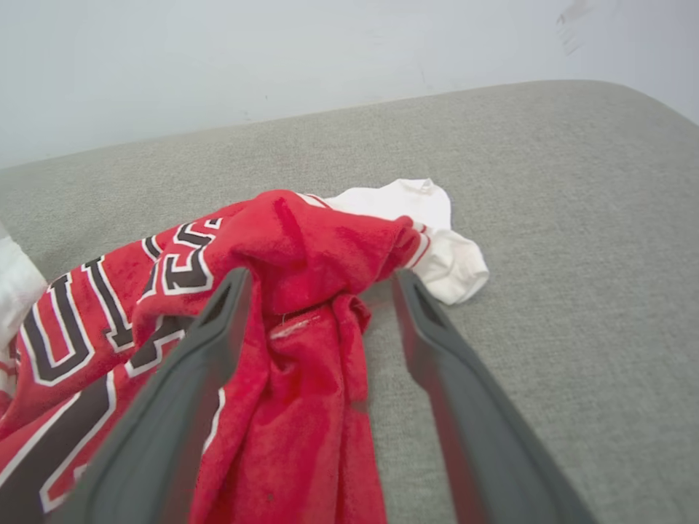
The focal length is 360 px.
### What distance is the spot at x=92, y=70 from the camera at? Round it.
Somewhere near 47 cm.

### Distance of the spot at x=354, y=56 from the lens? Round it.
I'd say 50 cm.

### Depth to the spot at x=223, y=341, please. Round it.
The spot at x=223, y=341 sits about 8 cm away.

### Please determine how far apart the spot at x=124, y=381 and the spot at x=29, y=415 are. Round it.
It's about 4 cm.

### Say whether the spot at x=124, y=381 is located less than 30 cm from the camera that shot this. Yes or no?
Yes.

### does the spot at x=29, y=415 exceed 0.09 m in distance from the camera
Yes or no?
Yes.

